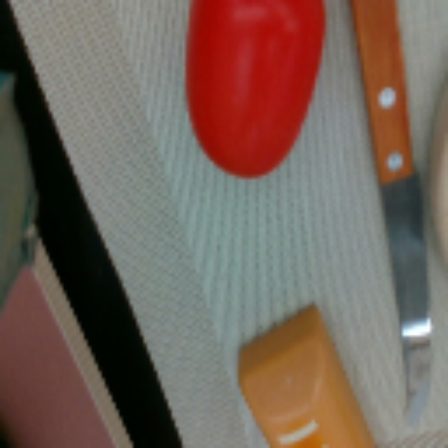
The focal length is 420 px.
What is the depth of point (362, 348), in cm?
23.6
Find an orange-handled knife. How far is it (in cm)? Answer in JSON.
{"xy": [390, 106], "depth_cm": 18.1}
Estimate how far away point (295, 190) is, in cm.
20.4
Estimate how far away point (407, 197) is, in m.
0.20
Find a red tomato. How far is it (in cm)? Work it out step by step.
Position in the image: (253, 78)
Endpoints: (187, 89), (313, 89)
Span in pixels = 313 - 187 = 126 px
Actual span ~ 4.8 cm
Depth = focal length * actual span / span in pixels = 420 * 4.8 / 126 = 16.0 cm
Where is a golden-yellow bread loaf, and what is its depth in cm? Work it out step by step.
Position in the image: (306, 386)
Endpoints: (252, 415), (345, 375)
Span in pixels = sqrt((345 - 252)**2 + (415 - 375)**2) = 101 px
Actual span ~ 5.1 cm
Depth = focal length * actual span / span in pixels = 420 * 5.1 / 101 = 21.2 cm
